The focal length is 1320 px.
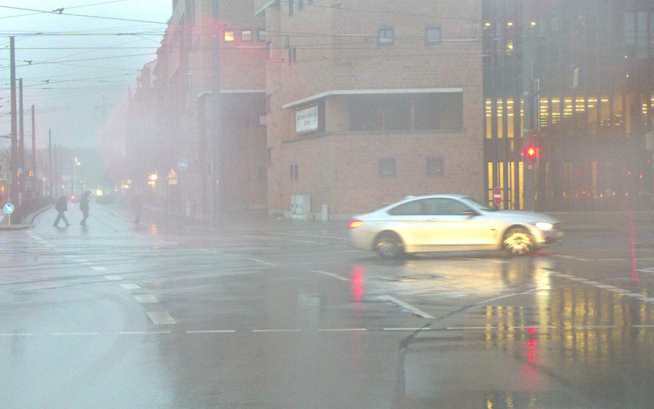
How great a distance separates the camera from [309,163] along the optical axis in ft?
245

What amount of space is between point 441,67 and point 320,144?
896cm

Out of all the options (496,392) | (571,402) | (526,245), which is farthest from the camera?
(526,245)

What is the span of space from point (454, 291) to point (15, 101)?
1338 inches

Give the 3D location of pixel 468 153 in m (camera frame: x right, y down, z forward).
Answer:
(7.15, -2.55, 66.39)

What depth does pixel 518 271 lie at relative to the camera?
1087 inches

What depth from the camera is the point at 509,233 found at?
91.0 feet

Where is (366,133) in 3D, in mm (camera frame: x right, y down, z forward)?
(2010, -3570, 66783)

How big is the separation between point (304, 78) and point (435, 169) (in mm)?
12469

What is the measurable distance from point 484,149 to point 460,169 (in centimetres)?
160

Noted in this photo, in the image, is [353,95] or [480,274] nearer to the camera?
[480,274]

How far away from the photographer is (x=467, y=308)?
27827 mm

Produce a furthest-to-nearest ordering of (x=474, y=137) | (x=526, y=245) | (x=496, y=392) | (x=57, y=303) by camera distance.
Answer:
(x=474, y=137) > (x=57, y=303) > (x=526, y=245) > (x=496, y=392)

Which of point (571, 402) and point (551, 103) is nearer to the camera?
point (571, 402)

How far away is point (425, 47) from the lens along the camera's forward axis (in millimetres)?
66397

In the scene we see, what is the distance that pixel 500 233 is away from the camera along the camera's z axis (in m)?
27.7

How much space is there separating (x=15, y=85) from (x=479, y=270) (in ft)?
113

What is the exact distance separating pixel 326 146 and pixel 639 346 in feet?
102

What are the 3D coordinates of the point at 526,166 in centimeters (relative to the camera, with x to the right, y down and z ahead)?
(1003, -190, 6606)

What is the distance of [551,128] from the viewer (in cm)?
5781

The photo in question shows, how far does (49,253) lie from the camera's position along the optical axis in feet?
188

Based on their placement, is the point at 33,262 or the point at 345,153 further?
the point at 345,153

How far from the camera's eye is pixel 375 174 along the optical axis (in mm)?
66738
